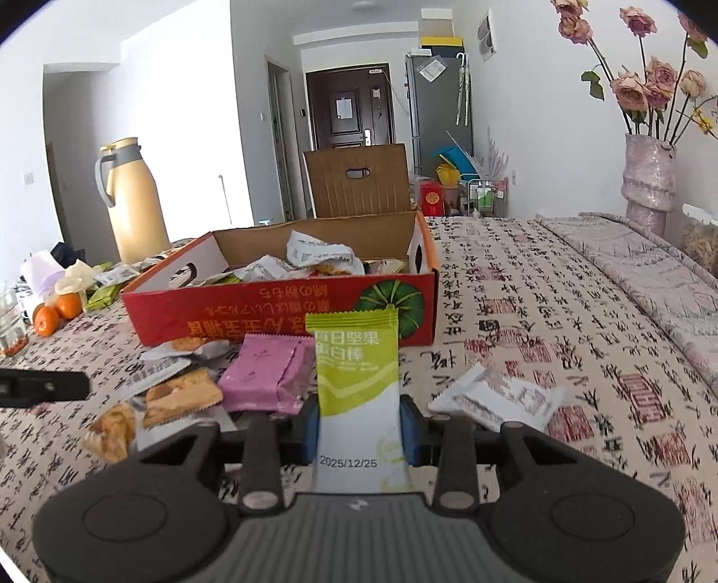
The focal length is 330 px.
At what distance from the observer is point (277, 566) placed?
0.131 feet

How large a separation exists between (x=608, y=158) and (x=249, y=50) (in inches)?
124.29

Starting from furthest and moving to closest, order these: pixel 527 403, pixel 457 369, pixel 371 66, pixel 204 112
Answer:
pixel 371 66 > pixel 204 112 > pixel 457 369 > pixel 527 403

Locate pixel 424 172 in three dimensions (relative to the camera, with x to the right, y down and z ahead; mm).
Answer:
(596, -1399, 2827)

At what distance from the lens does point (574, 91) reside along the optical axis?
0.801m

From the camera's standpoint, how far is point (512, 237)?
55.6cm

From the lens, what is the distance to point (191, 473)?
0.061 m

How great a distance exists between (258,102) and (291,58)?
1.531 meters

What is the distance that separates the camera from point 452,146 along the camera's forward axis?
240.9cm

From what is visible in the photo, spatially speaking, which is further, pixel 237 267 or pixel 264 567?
pixel 237 267

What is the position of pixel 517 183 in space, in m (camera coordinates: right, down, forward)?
(0.899, -0.809, 1.642)

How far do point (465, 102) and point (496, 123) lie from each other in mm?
868

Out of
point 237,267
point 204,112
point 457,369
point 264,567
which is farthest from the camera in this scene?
point 204,112

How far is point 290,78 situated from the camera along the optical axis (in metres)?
3.350

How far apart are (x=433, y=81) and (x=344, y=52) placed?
218.0 centimetres

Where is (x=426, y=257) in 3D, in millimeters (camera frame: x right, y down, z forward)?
(61, -61, 297)

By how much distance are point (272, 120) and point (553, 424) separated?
12.375 feet

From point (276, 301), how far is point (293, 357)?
0.052 metres

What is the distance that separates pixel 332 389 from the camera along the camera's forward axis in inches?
5.70

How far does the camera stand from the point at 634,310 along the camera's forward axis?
0.306 metres

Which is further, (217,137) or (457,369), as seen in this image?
(217,137)

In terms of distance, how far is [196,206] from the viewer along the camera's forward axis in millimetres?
2728

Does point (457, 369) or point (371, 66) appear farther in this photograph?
point (371, 66)
